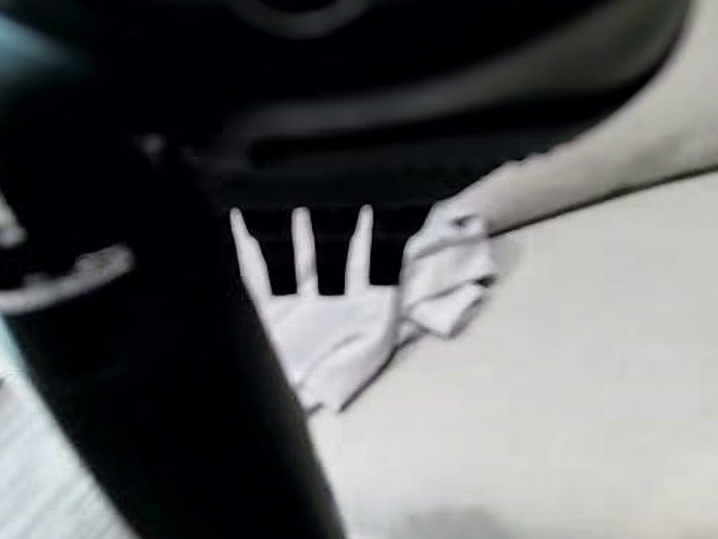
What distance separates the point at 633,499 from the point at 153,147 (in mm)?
306

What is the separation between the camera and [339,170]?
63 millimetres

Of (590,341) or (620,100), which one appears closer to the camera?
(620,100)

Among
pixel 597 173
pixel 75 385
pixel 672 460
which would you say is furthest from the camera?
pixel 597 173

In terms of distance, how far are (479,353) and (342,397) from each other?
0.134m

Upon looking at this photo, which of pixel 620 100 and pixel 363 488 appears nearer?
pixel 620 100

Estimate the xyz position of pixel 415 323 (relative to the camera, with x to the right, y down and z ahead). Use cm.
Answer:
(5.6, 5.5, 45.6)

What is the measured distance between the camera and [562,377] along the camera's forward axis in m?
0.323

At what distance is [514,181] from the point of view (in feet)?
1.714

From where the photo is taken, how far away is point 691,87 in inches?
17.50

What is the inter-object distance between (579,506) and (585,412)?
56 millimetres

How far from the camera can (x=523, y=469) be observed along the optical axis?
29.4cm

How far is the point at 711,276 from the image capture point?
33.8 cm

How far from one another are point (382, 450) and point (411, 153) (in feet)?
1.133

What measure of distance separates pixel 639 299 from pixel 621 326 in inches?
1.26

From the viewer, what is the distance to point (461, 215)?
544 millimetres

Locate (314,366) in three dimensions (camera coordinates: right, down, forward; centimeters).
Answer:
(-4.7, 10.2, 46.4)

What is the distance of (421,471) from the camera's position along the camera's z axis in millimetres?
335

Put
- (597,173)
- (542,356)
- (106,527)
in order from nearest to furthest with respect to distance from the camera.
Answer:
(542,356)
(597,173)
(106,527)

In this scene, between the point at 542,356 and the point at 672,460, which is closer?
the point at 672,460

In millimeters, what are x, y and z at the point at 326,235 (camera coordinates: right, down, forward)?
(-9, -9, 123)

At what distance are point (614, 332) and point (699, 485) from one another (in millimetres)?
116

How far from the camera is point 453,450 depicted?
32.8 cm
